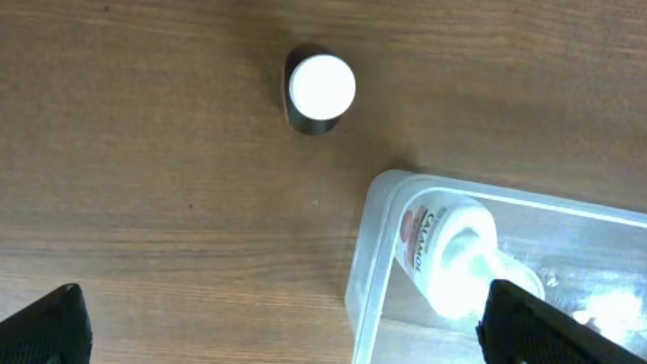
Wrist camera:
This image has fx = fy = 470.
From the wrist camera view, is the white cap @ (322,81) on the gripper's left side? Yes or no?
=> No
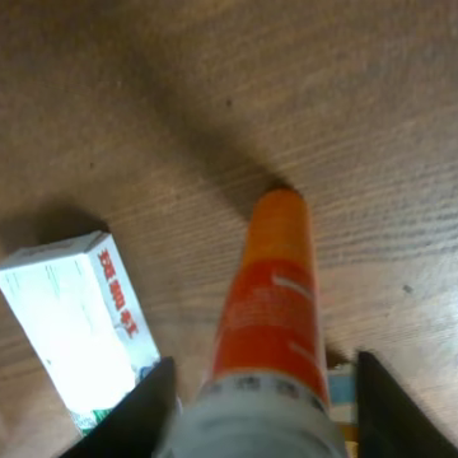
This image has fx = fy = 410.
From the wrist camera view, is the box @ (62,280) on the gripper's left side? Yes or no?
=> Yes
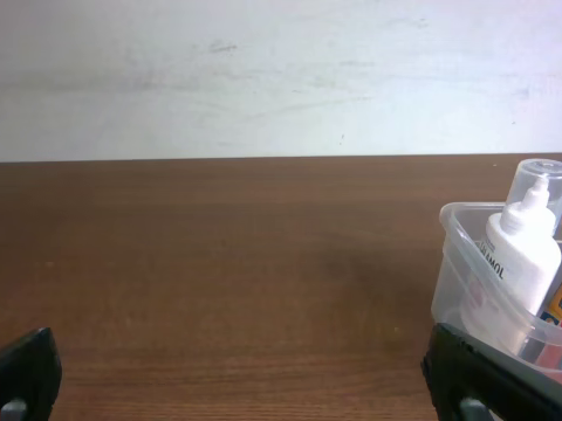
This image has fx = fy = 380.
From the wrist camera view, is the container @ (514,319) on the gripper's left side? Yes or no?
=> No
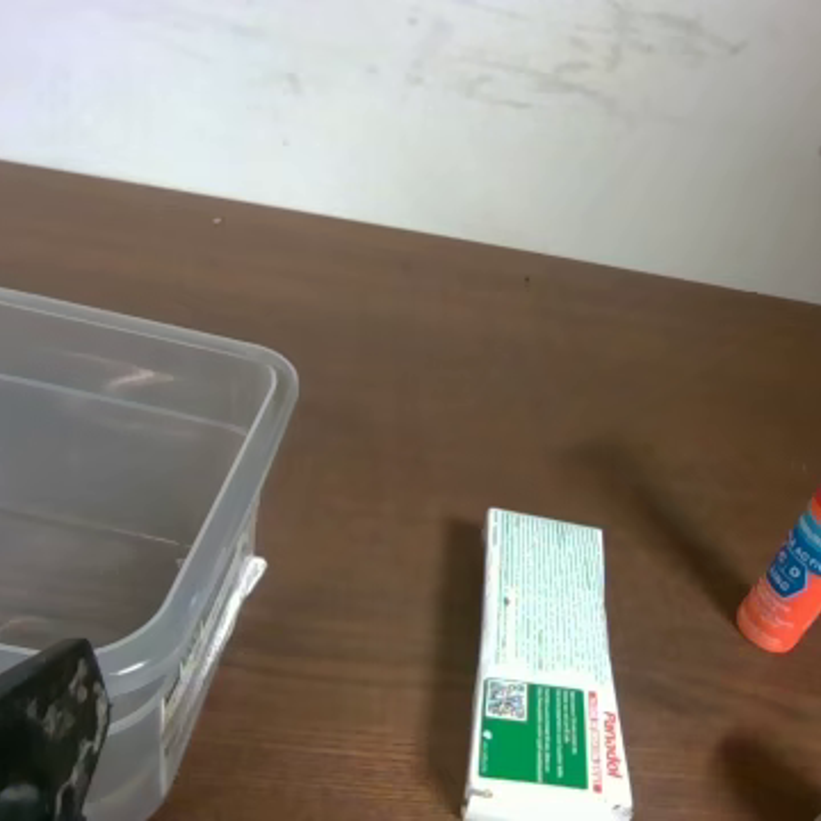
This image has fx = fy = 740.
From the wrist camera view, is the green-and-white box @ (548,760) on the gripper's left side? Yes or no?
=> No
